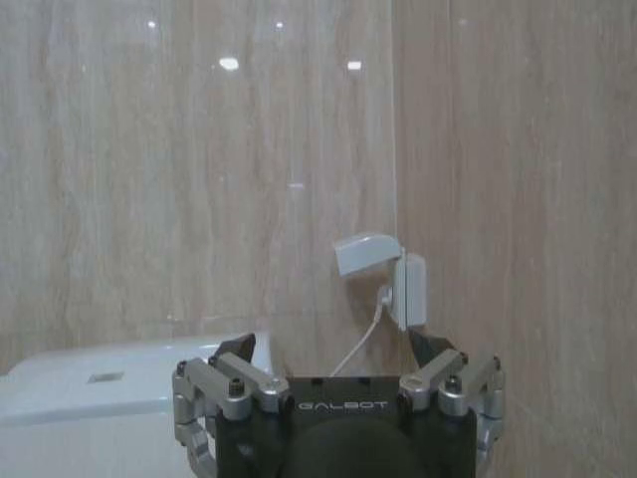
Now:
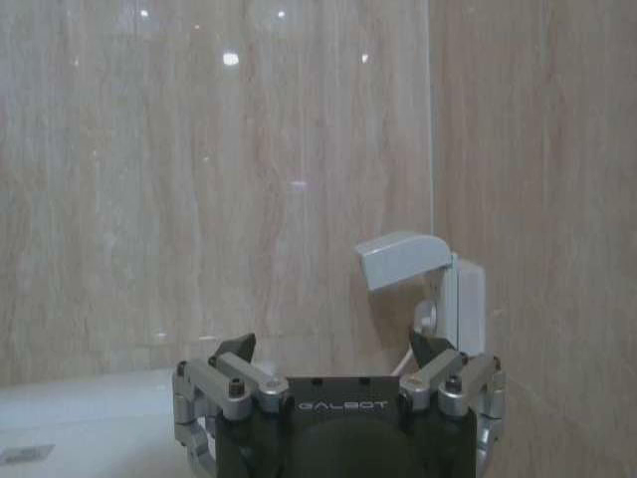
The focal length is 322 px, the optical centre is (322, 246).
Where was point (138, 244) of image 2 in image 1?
[164, 242]
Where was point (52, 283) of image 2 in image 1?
[96, 272]
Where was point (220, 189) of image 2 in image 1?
[228, 198]
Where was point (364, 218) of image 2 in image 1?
[342, 221]
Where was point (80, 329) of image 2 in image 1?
[119, 308]
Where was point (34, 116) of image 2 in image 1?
[83, 142]
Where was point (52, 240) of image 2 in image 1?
[97, 239]
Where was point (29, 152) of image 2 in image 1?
[79, 170]
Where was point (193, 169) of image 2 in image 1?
[206, 183]
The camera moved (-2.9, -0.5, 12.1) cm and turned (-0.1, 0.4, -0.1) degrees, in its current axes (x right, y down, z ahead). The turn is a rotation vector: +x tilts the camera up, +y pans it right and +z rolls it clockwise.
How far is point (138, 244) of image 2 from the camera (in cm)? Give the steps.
Same point in image 1: (164, 242)
Lens distortion: small
With the camera's turn undone = (164, 242) rotated by (0.1, -0.4, 0.1) degrees = (161, 241)
Parallax in x = 161 - 138 = 23 px
Pixels from centre = 161 - 322 = -161 px
Depth = (focal length · move right - pixels from centre · move ahead) / parallax = (322 · (-2.9) - (-161) · 12.1) / 23 = (-933.8 - (-1948.1)) / 23 = 1014.3 / 23 = 44.1 cm
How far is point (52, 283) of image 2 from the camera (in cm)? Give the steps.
Same point in image 1: (96, 272)
Lens distortion: small, but non-square pixels can throw off triangulation
Depth by eye ≈ 44.0 cm
